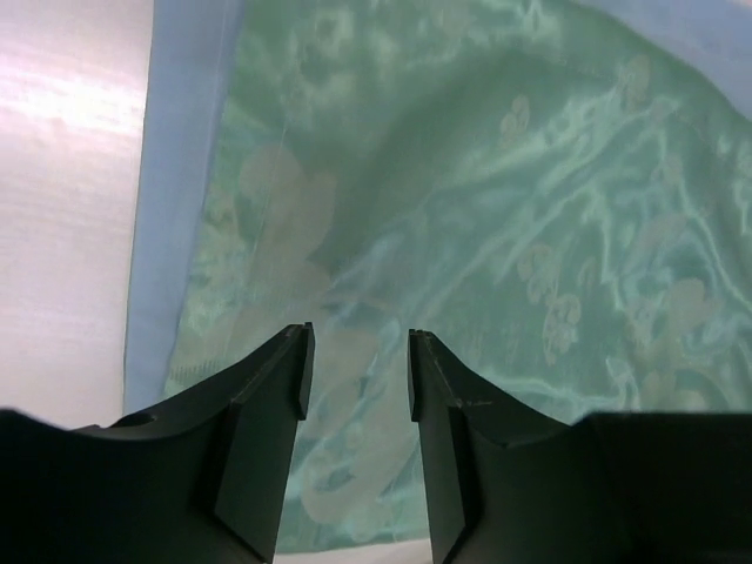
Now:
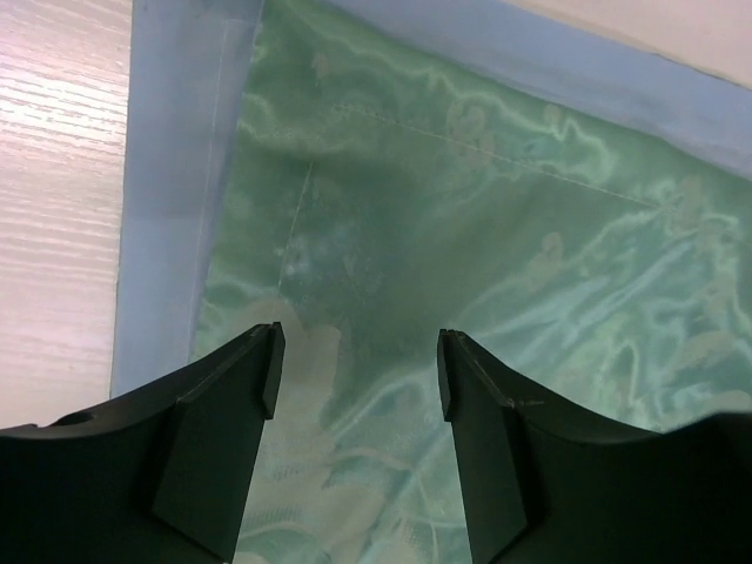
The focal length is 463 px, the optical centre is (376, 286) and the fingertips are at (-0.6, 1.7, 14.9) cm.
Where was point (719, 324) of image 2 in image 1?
[672, 208]
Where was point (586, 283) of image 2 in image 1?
[552, 153]
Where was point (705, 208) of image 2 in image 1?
[654, 88]
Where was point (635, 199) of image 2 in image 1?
[593, 72]
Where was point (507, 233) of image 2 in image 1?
[480, 96]
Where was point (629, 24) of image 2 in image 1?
out of view
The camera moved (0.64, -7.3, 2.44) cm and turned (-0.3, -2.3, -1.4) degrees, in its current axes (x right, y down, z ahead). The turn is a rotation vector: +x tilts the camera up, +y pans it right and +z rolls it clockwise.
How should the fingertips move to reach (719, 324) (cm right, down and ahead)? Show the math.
Match in image 1: (672, 208)
Lens distortion: small
Without the rotation = (672, 208) rotated by (0.3, 2.3, 1.4) degrees = (701, 211)
Shift in y = 211 - 324 = -113 px
Pixels from centre = 211 - 286 = -75 px
Depth = (focal length * move down - pixels from centre * move ahead) / shift = (463 * (-7.3) - (-75) * 2.44) / (-113) = (-3379.9 - (-183)) / (-113) = -3196.9 / (-113) = 28.3 cm
Right of the camera: about 21.3 cm
Down from the camera: about 2.4 cm
Offset = (right, down, depth) - fingertips = (21.3, 2.4, 28.3) - (-0.6, 1.7, 14.9) = (21.9, 0.7, 13.4) cm
Between the fingers? no
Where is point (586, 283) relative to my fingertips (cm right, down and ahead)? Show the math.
Match in image 1: (552, 153)
Lens distortion: small
Without the rotation = (552, 153) rotated by (0.3, 2.3, 1.4) degrees = (577, 153)
Shift in y = 153 - 283 = -130 px
Pixels from centre = 153 - 286 = -133 px
Depth = (focal length * move down - pixels from centre * move ahead) / shift = (463 * (-7.3) - (-133) * 2.44) / (-130) = (-3379.9 - (-324.52)) / (-130) = -3055.38 / (-130) = 23.5 cm
Right of the camera: about 10.8 cm
Down from the camera: about -0.1 cm
Offset = (right, down, depth) - fingertips = (10.8, -0.1, 23.5) - (-0.6, 1.7, 14.9) = (11.4, -1.8, 8.6) cm
Between the fingers? no
